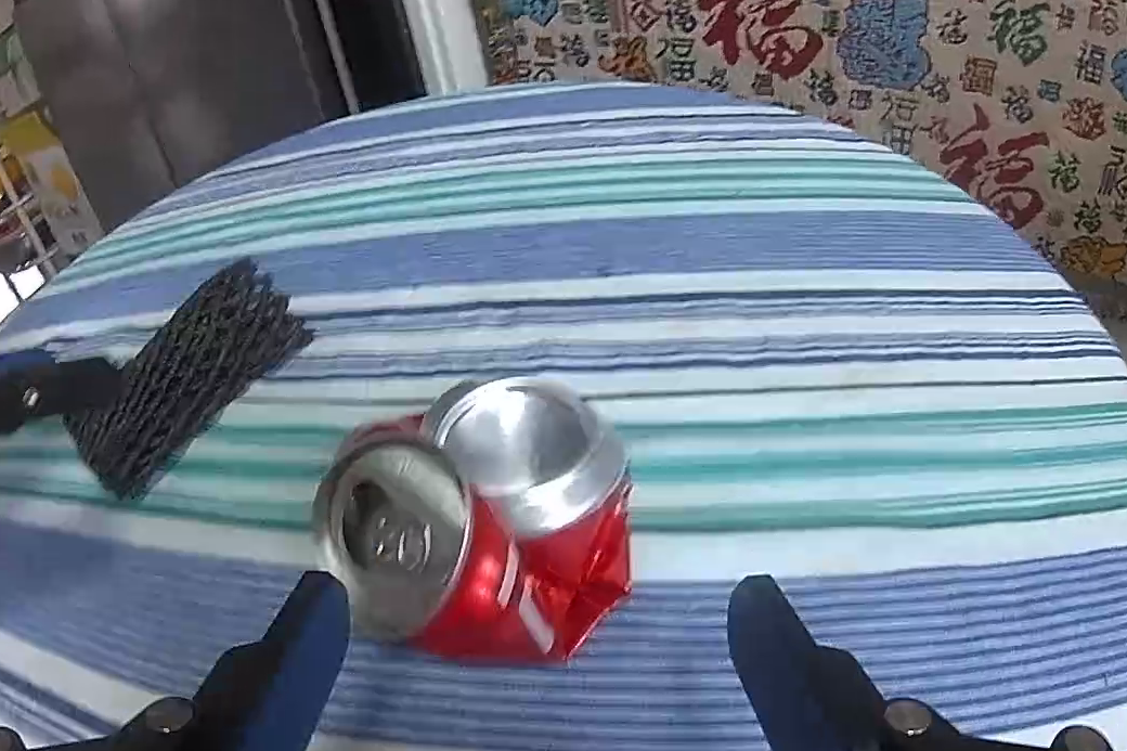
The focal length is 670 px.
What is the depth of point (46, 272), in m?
1.57
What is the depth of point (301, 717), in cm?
9.1
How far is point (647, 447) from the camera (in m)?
0.22
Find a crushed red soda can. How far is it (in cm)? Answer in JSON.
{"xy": [469, 523], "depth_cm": 14.9}
